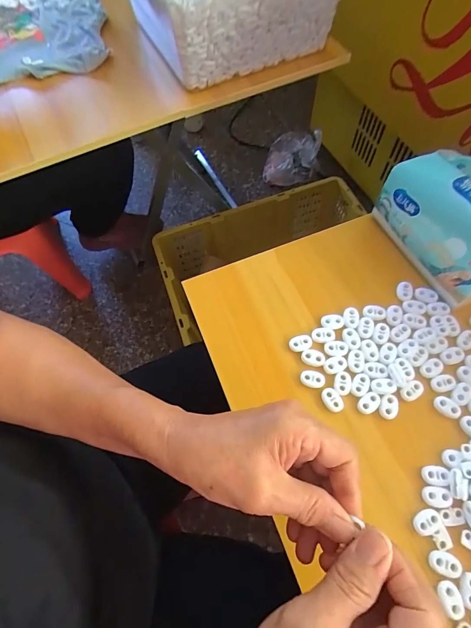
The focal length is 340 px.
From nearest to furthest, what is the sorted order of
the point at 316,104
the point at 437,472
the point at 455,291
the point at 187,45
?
the point at 437,472
the point at 455,291
the point at 187,45
the point at 316,104

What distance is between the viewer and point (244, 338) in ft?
1.156

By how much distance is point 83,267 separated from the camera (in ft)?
3.293

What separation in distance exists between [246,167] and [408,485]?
3.661 feet

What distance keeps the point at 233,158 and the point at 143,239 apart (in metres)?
0.488

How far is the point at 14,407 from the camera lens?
271 mm

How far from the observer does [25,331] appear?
297 millimetres

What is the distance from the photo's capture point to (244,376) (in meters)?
0.340

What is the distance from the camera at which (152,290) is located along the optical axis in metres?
0.989

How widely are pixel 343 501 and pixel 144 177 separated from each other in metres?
1.238

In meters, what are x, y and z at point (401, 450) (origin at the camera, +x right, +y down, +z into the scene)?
(0.145, 0.119, 0.298)

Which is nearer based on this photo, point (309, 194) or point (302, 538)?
point (302, 538)

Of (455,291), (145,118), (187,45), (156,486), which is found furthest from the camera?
(156,486)

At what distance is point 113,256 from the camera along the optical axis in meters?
1.025

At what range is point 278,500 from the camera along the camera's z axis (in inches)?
7.78

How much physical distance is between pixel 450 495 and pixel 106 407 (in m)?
0.279

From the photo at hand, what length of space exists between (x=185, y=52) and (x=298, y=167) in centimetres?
69.0

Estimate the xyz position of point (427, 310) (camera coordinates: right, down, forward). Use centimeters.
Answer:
(19.4, -0.4, 34.5)

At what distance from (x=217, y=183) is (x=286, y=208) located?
0.315 meters

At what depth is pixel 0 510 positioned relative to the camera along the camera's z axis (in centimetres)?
21.1

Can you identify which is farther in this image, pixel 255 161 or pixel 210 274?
pixel 255 161

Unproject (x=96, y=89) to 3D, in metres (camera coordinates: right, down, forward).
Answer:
(-0.216, -0.350, 0.532)

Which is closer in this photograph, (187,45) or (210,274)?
(210,274)
